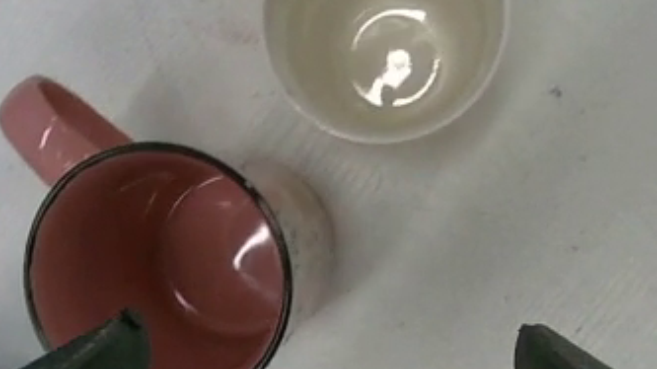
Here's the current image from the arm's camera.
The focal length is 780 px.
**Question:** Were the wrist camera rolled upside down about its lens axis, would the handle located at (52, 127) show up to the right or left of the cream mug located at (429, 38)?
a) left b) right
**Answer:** b

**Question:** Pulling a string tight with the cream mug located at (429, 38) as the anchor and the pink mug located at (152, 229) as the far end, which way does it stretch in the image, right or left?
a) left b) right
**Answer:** a

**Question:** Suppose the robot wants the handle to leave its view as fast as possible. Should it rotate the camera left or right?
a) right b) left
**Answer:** a

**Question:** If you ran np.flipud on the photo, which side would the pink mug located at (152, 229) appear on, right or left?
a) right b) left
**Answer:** b

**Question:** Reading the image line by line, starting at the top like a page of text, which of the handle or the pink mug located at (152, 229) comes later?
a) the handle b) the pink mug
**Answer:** b

